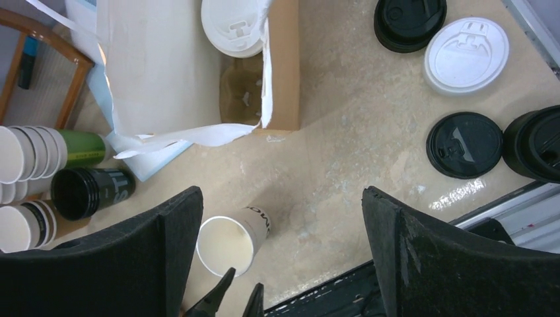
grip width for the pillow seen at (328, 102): not in this picture
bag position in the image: (283, 73)
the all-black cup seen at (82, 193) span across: 0.077m
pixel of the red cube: no red cube in view
